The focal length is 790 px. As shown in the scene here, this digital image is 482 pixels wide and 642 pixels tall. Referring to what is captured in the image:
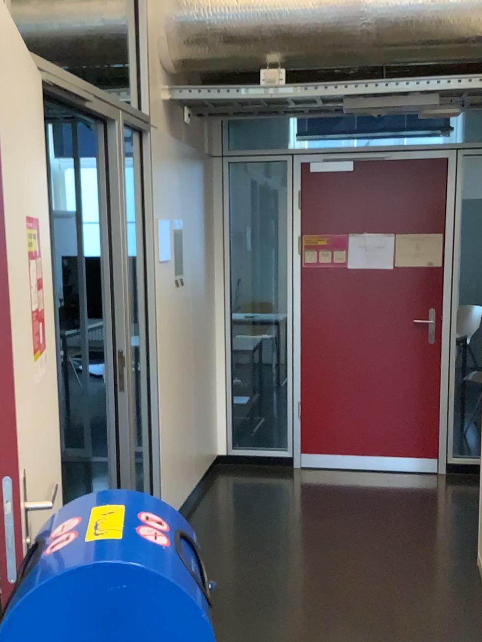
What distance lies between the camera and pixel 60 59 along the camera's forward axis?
3997mm

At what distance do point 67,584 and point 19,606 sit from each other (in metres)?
0.09

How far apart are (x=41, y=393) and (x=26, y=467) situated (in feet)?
0.70

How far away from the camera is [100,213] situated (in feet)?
11.1

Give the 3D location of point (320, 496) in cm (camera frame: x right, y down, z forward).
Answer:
(50, 111, 491)

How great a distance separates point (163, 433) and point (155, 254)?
0.92 metres

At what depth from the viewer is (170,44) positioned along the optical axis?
4032 mm

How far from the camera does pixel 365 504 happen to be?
475 cm

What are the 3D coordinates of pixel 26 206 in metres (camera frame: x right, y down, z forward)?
(-0.53, -0.28, 1.97)

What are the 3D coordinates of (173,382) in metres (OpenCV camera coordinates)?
(-0.36, 0.33, 4.23)

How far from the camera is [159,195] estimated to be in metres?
3.97

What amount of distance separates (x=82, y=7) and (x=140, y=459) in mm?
2291

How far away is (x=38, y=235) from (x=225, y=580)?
6.94ft

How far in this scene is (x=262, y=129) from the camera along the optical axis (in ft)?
16.5

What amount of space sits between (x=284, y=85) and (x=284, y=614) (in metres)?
2.64

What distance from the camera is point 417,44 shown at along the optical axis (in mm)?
3922

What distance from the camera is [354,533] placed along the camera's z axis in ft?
13.9

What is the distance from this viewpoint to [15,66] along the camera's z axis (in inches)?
79.0
